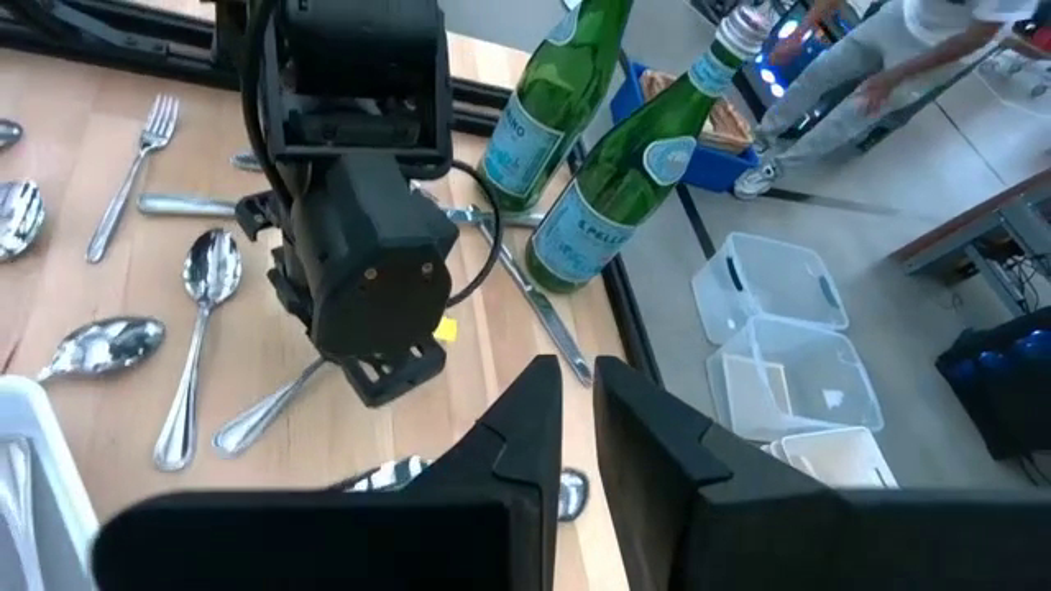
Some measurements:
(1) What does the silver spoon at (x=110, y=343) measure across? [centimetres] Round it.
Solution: 4 centimetres
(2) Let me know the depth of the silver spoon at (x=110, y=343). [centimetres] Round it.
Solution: 36 centimetres
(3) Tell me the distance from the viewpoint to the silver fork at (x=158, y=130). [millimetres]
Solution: 459 millimetres
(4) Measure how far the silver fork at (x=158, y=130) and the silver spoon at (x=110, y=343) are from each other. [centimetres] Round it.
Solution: 21 centimetres
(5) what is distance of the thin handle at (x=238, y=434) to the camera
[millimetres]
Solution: 368 millimetres
